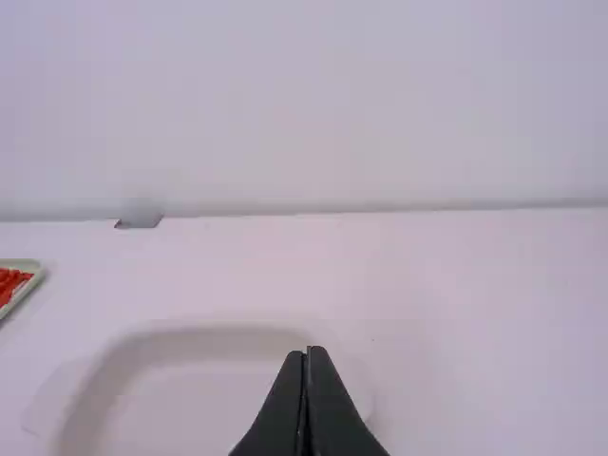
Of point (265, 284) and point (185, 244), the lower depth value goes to point (265, 284).
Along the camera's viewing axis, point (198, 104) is 52 cm out.
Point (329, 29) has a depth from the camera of 48 cm.
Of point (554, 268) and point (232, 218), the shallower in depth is point (554, 268).
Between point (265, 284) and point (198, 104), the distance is 27 cm.
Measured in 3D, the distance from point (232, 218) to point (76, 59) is 30 cm.
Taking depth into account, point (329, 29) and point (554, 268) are 41 cm apart.
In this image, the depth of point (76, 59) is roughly 49 cm.
